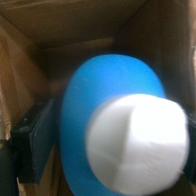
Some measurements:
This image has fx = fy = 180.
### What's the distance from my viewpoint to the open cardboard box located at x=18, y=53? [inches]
approximately 5.1 in

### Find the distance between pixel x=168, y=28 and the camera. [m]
approximately 0.123 m

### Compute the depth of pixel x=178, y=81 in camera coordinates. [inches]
approximately 4.8 in

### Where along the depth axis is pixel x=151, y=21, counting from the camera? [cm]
approximately 14.2 cm

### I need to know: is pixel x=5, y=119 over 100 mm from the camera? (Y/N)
N

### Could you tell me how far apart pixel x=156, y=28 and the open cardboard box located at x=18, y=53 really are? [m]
approximately 0.106 m

